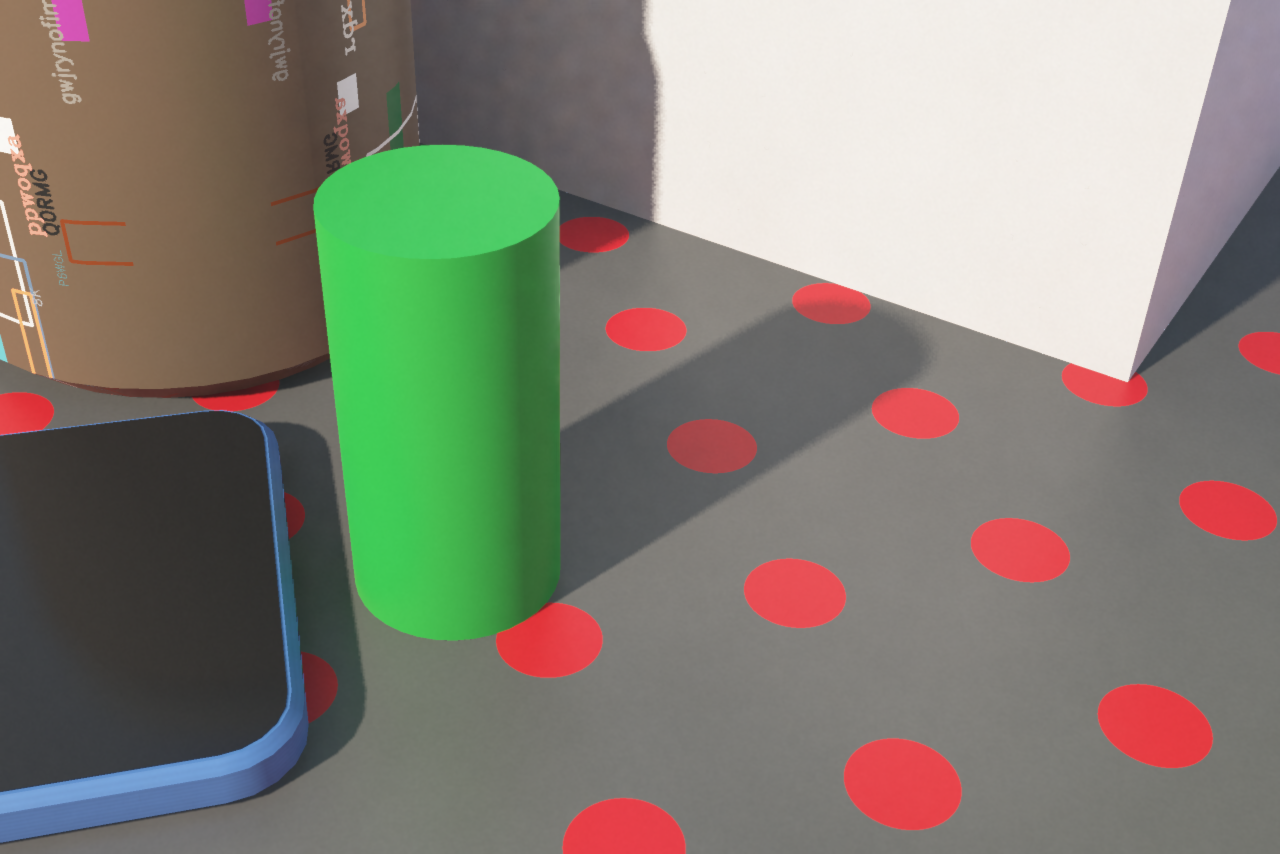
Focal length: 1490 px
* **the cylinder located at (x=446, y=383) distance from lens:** 186 mm.
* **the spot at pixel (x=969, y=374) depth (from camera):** 270 mm.
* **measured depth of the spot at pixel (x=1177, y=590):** 224 mm.
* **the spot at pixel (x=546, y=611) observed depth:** 217 mm.
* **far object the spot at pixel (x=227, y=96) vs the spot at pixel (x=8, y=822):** The spot at pixel (x=227, y=96).
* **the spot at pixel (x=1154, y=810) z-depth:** 190 mm.
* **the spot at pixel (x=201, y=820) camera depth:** 185 mm.
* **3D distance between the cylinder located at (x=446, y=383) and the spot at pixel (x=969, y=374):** 119 mm.
